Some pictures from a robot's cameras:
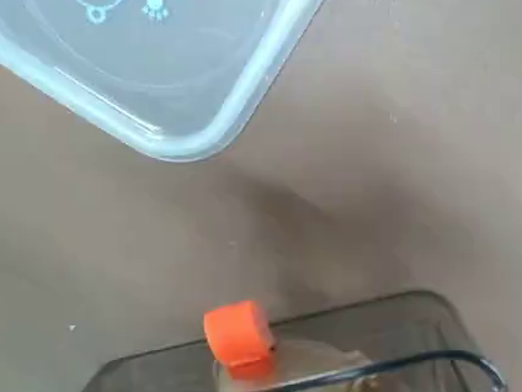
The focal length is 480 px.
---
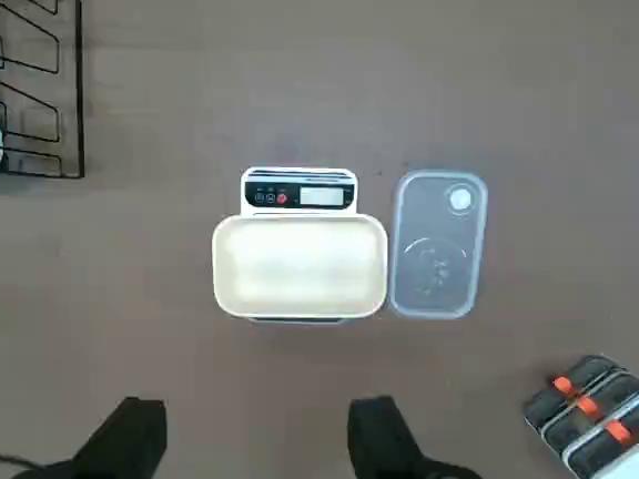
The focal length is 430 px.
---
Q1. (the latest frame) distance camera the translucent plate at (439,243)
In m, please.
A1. 0.561m.

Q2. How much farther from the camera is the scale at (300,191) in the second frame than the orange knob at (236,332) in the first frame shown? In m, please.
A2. 0.414m.

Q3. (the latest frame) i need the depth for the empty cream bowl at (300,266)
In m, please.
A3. 0.543m.

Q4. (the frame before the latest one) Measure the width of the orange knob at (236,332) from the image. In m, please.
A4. 0.017m.

